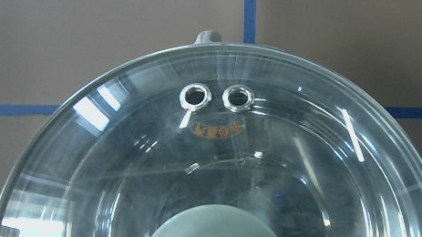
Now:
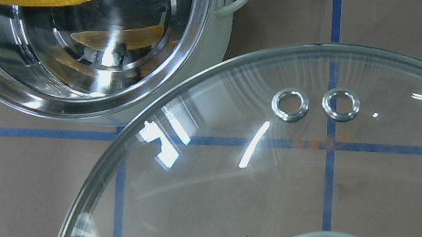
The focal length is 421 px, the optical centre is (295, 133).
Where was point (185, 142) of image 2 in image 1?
out of view
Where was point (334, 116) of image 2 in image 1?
out of view
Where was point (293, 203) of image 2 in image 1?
out of view
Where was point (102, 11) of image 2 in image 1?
out of view
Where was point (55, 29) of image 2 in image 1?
out of view
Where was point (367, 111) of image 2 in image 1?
out of view
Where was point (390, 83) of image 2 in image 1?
out of view
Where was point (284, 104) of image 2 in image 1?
out of view
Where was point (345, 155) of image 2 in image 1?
out of view
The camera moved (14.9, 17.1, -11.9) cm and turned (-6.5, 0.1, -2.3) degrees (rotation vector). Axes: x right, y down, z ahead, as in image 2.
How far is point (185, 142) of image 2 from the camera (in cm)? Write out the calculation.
Match in image 1: out of view, so can't triangulate
Depth by eye ≈ 22.9 cm
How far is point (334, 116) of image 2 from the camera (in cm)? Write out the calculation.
Match in image 1: out of view, so can't triangulate
Depth by eye ≈ 23.3 cm
